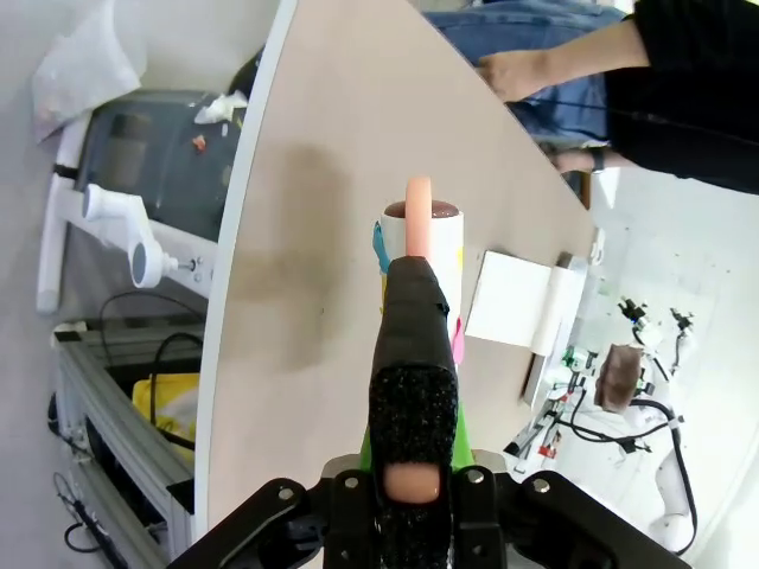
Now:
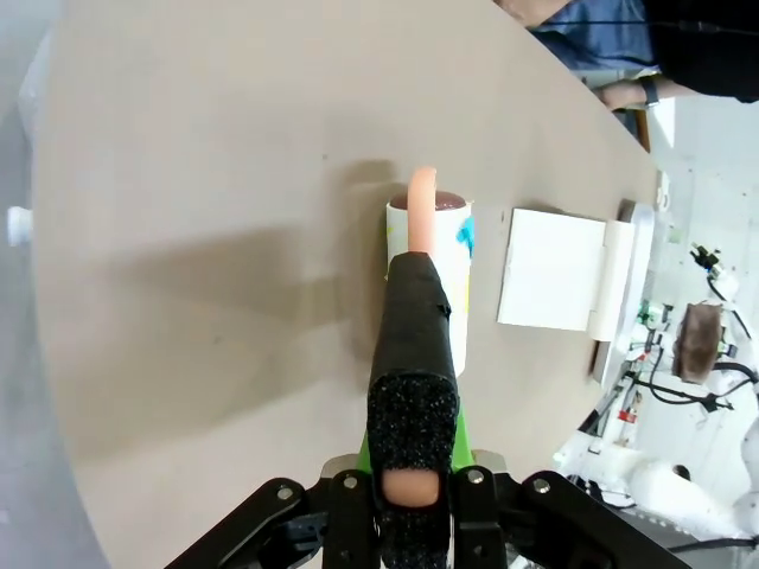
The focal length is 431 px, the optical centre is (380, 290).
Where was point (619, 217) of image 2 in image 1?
[559, 265]
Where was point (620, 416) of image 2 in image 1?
[541, 451]
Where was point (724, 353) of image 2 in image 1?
[641, 390]
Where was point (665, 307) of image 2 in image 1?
[590, 354]
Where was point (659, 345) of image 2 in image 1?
[582, 387]
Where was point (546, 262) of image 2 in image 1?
[504, 292]
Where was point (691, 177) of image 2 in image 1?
[627, 234]
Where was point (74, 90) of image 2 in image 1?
[275, 129]
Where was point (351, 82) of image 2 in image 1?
[411, 153]
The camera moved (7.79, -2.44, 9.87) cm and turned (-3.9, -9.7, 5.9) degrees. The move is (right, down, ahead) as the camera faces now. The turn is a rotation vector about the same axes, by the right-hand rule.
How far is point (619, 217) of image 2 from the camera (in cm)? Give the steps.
Match in image 1: (559, 265)
Lens distortion: too large to triangulate
Depth ≈ 66.7 cm
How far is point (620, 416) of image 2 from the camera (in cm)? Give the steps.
Match in image 1: (541, 451)
Lens distortion: too large to triangulate
Depth ≈ 206.1 cm
